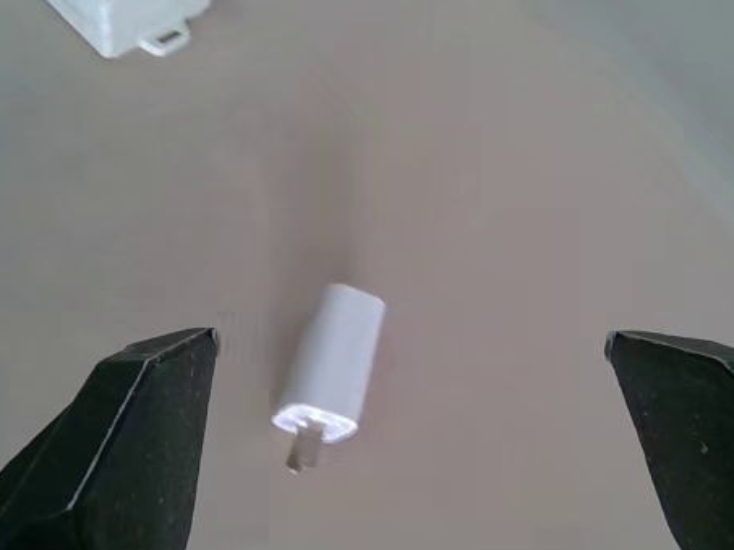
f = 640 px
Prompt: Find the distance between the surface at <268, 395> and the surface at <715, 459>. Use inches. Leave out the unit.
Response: 6.9

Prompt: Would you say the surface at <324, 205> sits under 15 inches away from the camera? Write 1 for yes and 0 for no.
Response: 1

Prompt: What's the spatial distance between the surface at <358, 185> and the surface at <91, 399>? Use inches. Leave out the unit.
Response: 8.9

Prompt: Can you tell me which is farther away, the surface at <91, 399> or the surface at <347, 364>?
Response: surface at <347, 364>

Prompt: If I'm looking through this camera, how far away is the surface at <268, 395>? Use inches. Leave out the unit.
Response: 9.1

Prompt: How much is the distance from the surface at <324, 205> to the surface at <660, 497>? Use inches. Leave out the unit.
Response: 8.0

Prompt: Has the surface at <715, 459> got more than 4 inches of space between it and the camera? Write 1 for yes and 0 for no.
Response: 0

